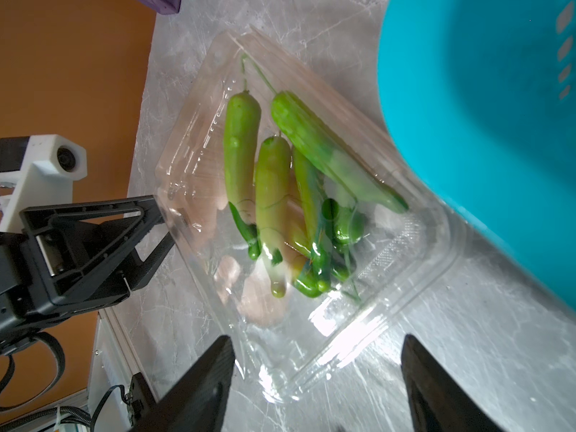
Prompt: tool tip to the container at pixel column 297, row 336, distance please
Response: 0.115 meters

